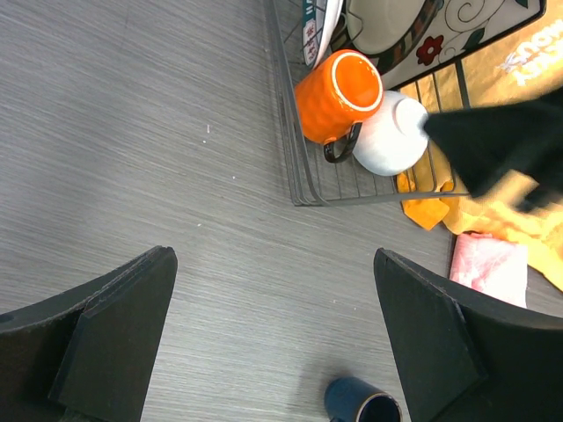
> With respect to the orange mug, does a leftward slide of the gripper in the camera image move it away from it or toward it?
away from it
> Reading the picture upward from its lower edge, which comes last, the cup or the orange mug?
the orange mug
